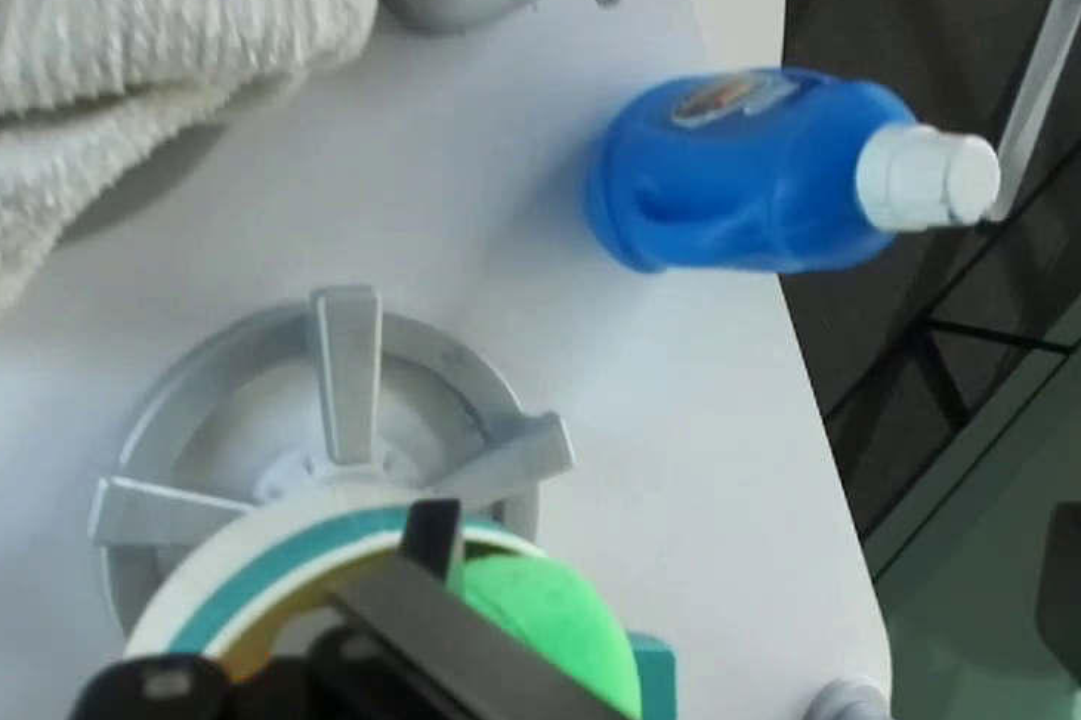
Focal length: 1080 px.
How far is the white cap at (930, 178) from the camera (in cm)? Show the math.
Actual size: about 3.2 cm
Opposite edges: (855, 178), (1000, 178)
Size in the image = 1000 - 855 = 145 px
Depth = focal length * actual size / size in the image = 1080 * 3.2 / 145 = 23.8 cm
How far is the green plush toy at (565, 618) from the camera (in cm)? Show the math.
Actual size: about 4.5 cm
Opposite edges: (480, 559), (636, 668)
Size in the image = sqrt((636 - 480)^2 + (668 - 559)^2) = 190 px
Depth = focal length * actual size / size in the image = 1080 * 4.5 / 190 = 25.6 cm
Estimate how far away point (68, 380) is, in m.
0.279
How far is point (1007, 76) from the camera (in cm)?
208.6
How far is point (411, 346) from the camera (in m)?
0.313
